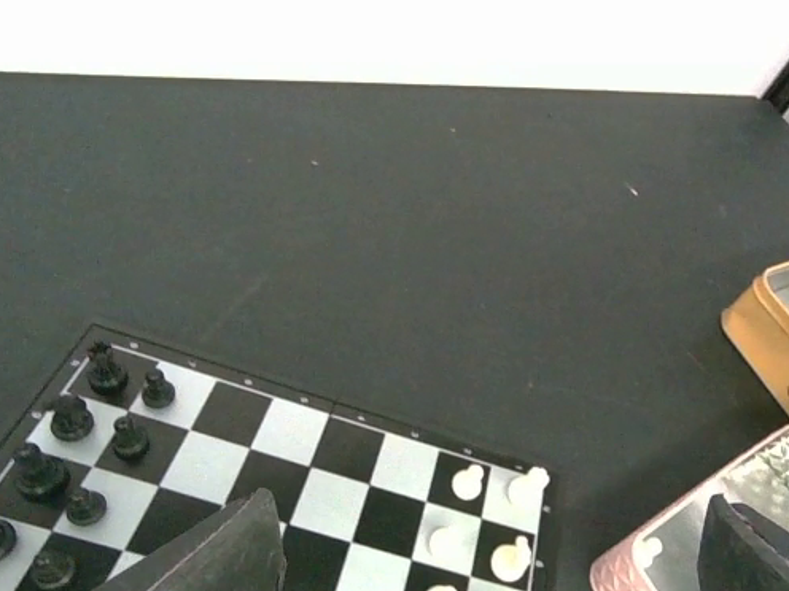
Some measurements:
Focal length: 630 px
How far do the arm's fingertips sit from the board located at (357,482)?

roughly 0.249 m

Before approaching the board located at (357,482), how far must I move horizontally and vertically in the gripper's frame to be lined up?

left by 0.073 m and down by 0.148 m

